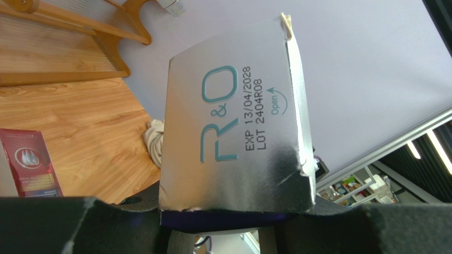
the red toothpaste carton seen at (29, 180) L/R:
Left.
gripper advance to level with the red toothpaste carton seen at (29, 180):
0.06 metres.
